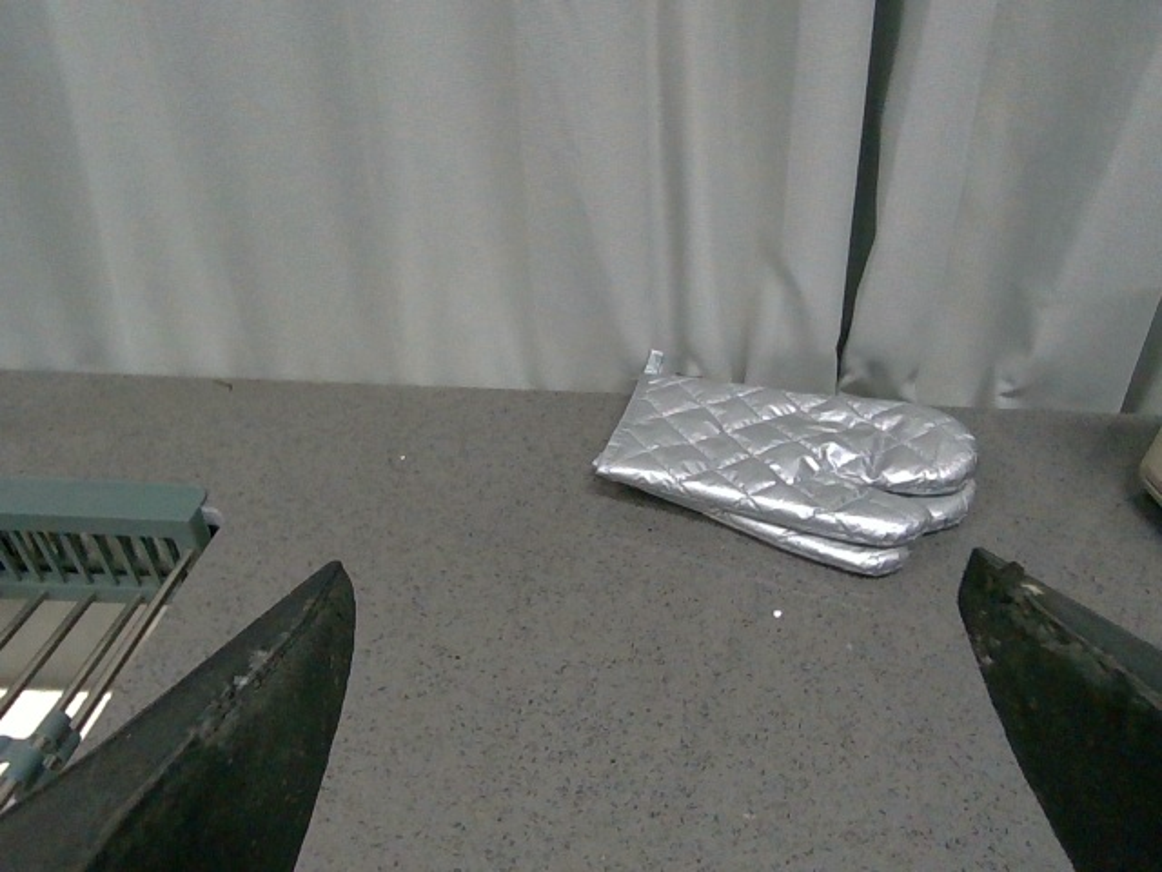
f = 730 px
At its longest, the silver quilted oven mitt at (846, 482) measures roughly 24.9 cm.
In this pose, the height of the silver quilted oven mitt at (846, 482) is 4.8 cm.
